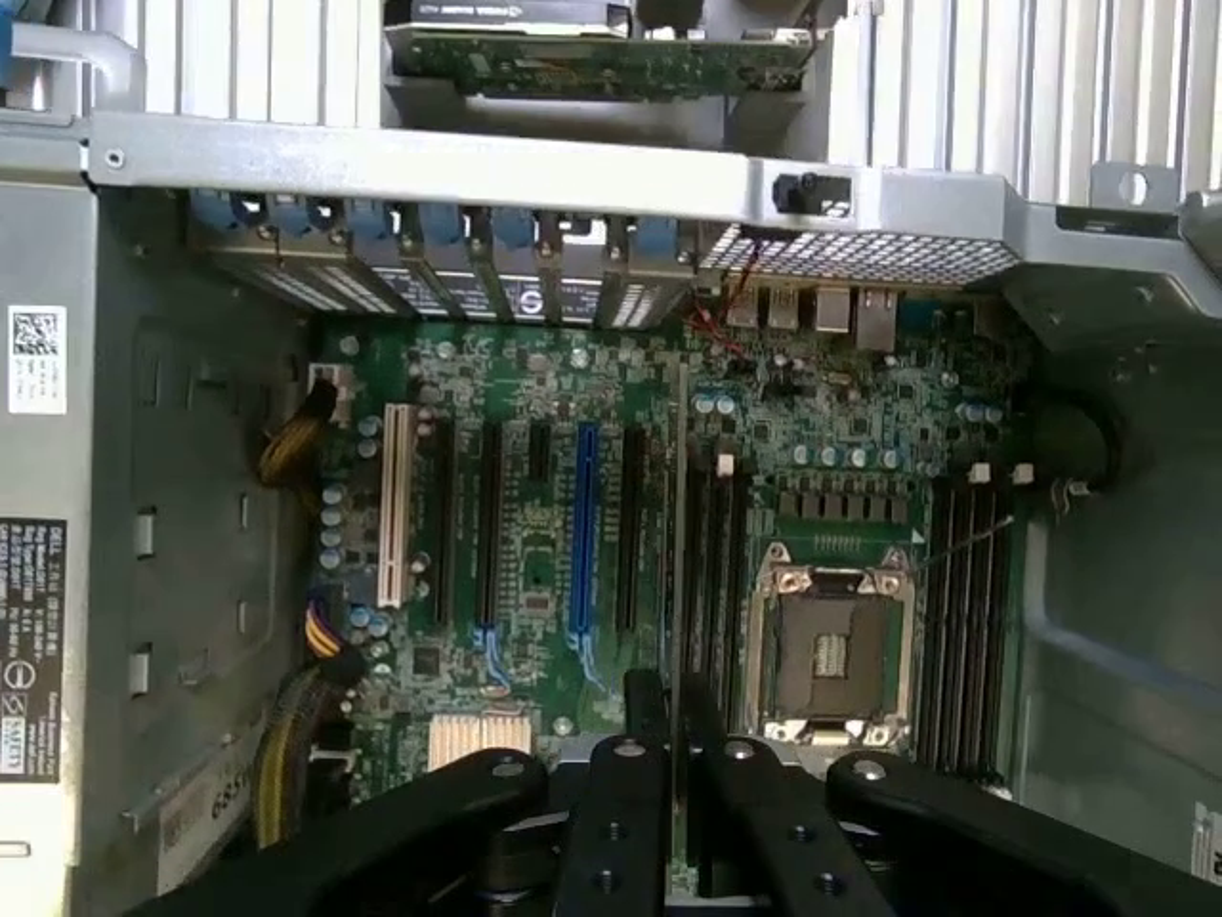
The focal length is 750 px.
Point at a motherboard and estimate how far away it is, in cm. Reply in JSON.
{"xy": [562, 507], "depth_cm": 33.6}
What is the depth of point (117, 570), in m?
0.195
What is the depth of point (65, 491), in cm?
18.0
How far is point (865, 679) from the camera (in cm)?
34.5
